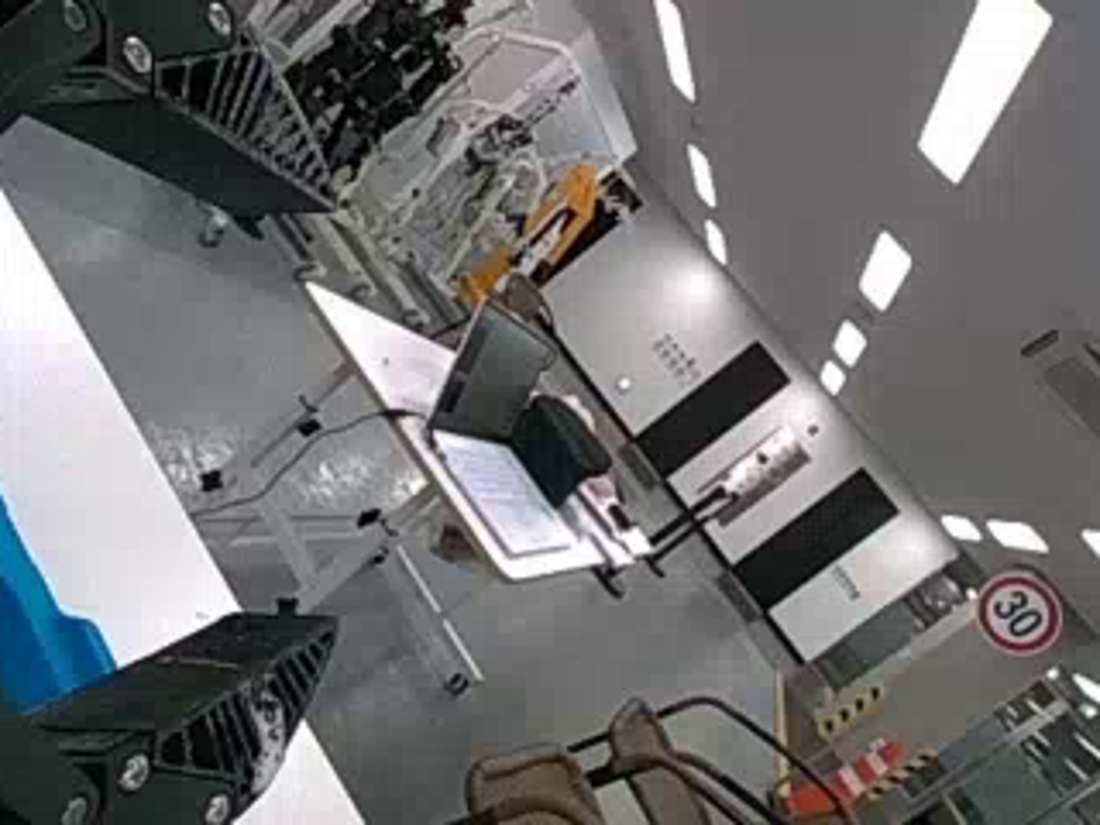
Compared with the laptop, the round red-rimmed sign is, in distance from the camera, farther.
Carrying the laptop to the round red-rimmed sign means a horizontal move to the right in the frame.
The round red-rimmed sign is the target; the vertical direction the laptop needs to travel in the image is down.
